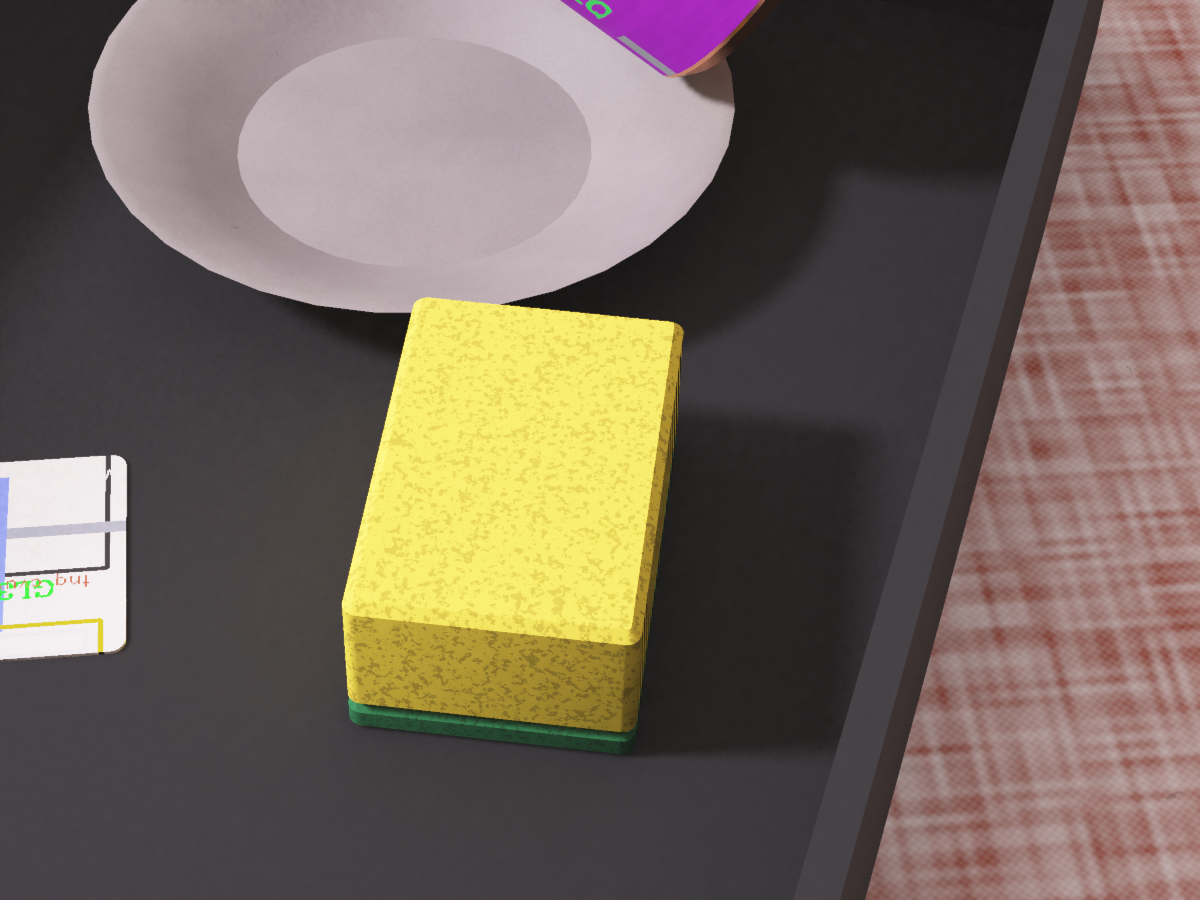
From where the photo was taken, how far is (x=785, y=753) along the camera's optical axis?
1.720ft

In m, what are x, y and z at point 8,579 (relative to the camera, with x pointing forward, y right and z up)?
(0.548, -0.121, -0.026)

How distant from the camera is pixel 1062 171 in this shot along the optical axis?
0.651 meters

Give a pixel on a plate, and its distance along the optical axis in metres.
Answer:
(399, 144), 0.640 metres

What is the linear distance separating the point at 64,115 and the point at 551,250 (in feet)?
0.432

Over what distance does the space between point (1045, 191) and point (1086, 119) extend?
0.284ft

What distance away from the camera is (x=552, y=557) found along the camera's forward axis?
0.509 meters

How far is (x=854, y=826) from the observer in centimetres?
42.5

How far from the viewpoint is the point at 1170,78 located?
67.7cm

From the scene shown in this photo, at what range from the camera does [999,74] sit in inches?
26.42

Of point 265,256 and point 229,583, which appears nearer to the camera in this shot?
point 229,583

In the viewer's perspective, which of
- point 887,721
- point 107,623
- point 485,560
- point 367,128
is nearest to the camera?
point 887,721

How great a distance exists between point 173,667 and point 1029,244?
7.80 inches

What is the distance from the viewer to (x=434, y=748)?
0.523 meters

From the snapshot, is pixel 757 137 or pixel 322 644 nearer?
pixel 322 644

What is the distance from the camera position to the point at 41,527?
1.832 ft

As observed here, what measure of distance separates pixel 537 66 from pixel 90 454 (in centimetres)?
16.0

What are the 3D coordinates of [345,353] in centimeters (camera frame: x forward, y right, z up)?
(59.7, -5.7, 2.2)
